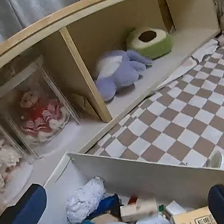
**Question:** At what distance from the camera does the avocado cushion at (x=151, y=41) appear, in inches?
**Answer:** About 24.7 inches

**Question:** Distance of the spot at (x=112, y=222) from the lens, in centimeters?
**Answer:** About 24.7 centimeters

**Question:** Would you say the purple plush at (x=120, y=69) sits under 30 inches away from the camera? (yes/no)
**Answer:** Yes

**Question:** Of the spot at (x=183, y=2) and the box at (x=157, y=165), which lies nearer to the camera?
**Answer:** The box at (x=157, y=165)

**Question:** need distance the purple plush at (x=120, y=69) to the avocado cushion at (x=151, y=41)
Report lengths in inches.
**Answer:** About 7.5 inches

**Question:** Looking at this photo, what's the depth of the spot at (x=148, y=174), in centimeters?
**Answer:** About 23.7 centimeters

